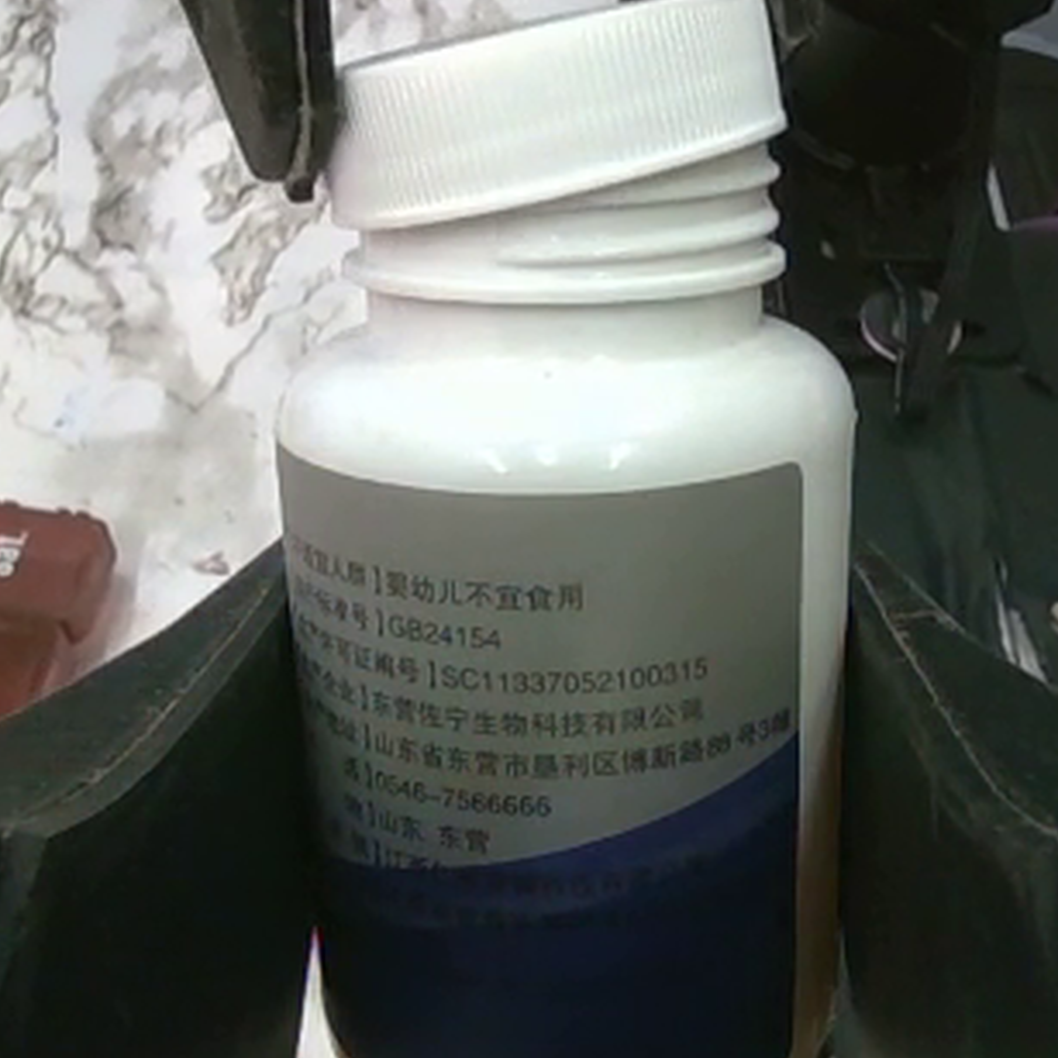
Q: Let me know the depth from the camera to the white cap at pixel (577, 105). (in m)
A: 0.095 m.
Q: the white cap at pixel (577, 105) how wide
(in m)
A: 0.012 m.
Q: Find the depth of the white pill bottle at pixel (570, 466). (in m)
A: 0.095 m.
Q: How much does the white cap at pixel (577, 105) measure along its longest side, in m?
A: 0.034 m.
